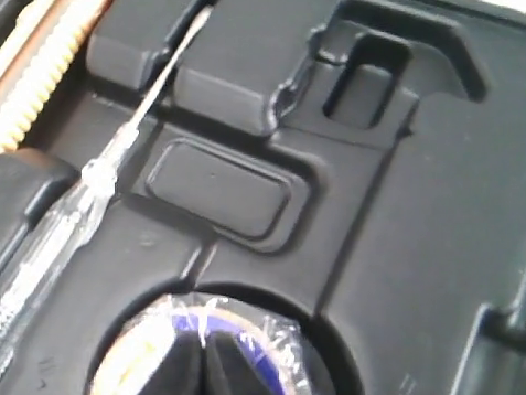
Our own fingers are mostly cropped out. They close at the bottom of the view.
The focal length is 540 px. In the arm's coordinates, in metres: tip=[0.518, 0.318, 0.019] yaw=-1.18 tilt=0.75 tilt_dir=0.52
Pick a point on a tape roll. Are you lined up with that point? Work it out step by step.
Tape roll: pixel (278, 347)
Spot straight below the gripper: (197, 390)
Offset right in the image ~ 0.018 m
Offset up in the image ~ 0.007 m
Image right, in the arm's axes = (cos(yaw), sin(yaw)) = (cos(-1.18), sin(-1.18)) = (0.381, -0.925)
Image up, in the arm's axes = (-sin(yaw), cos(yaw)) = (0.925, 0.381)
Move = offset right * image right + offset up * image up = 0.018 * (0.381, -0.925) + 0.007 * (0.925, 0.381) = (0.013, -0.014) m
Goal = tip + move = (0.518, 0.318) + (0.013, -0.014) = (0.531, 0.304) m
Length of the move = sqrt(0.013**2 + (-0.014)**2) = 0.019 m
Lined up (within 0.02 m)? 0.019 < 0.02, so yes
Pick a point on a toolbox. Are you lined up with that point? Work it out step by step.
Toolbox: pixel (432, 192)
Spot straight below the gripper: (197, 390)
Offset right in the image ~ 0.060 m
Offset up in the image ~ 0.048 m
Image right, in the arm's axes = (cos(yaw), sin(yaw)) = (cos(-1.18), sin(-1.18)) = (0.381, -0.925)
Image up, in the arm's axes = (-sin(yaw), cos(yaw)) = (0.925, 0.381)
Move = offset right * image right + offset up * image up = 0.060 * (0.381, -0.925) + 0.048 * (0.925, 0.381) = (0.067, -0.037) m
Goal = tip + move = (0.518, 0.318) + (0.067, -0.037) = (0.585, 0.281) m
Length of the move = sqrt(0.067**2 + (-0.037)**2) = 0.077 m
Lined up (within 0.02 m)? 0.077 >= 0.02, so no
